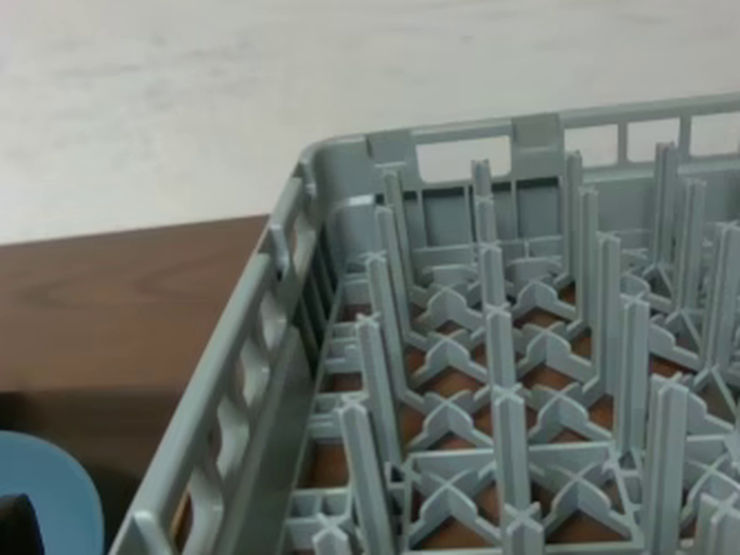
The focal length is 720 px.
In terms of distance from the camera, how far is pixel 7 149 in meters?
0.627

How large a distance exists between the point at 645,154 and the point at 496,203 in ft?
0.333

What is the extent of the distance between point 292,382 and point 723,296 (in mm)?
207

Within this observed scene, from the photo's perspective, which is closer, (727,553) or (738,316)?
(727,553)

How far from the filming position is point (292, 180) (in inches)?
16.50

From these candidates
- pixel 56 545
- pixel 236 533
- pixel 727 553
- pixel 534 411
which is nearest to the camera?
pixel 727 553

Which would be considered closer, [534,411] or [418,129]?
[534,411]

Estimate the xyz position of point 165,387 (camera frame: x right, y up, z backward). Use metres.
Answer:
(-0.120, -0.065, -0.430)

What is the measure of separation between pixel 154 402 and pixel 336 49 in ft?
1.019

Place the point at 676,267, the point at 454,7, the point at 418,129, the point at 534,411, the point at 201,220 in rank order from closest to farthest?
the point at 534,411
the point at 676,267
the point at 418,129
the point at 454,7
the point at 201,220

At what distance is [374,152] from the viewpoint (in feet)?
1.561

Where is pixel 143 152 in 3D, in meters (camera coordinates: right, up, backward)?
(-0.191, 0.106, -0.619)

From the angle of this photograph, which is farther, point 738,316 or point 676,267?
point 676,267

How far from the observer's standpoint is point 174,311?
20.19 inches

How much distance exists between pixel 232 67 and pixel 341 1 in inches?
4.01

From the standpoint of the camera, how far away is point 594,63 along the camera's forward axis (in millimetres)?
559

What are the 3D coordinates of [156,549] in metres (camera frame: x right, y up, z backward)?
(-0.061, -0.078, -0.206)

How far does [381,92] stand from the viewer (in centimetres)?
58.2

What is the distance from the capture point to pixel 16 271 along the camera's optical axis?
2.006 ft

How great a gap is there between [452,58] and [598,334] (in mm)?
291

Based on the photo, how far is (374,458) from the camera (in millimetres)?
269

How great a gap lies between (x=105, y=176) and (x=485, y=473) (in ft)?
1.509

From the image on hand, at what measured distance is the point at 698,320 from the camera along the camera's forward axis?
38.3cm
